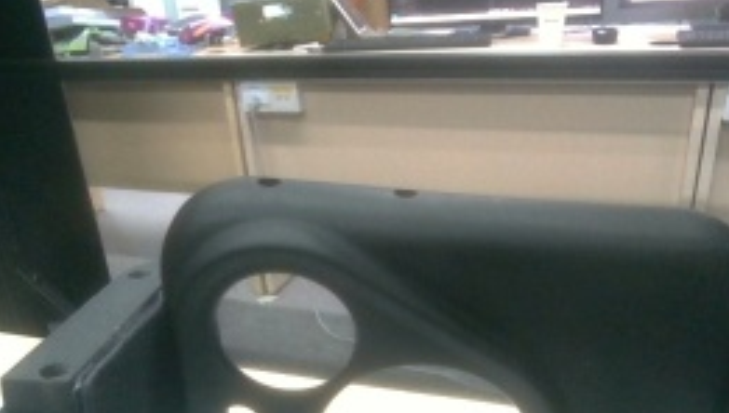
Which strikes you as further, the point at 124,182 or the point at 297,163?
the point at 124,182

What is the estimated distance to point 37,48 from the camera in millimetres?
1306

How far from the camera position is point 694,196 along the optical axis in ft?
4.610

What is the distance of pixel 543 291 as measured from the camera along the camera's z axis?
7.7 centimetres

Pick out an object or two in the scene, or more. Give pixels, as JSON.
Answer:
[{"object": "black phone case", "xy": [465, 383]}]

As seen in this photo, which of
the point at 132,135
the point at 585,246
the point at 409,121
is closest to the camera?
the point at 585,246

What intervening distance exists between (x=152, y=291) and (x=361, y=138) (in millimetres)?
1571

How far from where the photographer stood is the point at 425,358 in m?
0.080

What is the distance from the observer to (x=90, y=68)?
4.002ft

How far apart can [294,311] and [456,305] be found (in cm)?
167.4

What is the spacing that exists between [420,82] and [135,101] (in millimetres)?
860

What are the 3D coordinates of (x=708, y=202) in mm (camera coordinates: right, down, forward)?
(806, -10, 1396)

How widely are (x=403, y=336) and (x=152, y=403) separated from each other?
3.6cm

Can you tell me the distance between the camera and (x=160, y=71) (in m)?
1.172

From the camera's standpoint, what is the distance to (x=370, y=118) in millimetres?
1617

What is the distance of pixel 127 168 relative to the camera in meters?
1.937

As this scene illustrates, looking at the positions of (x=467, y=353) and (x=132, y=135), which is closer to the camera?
(x=467, y=353)

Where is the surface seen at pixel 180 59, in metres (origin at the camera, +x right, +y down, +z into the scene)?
(-0.340, -0.270, 1.155)
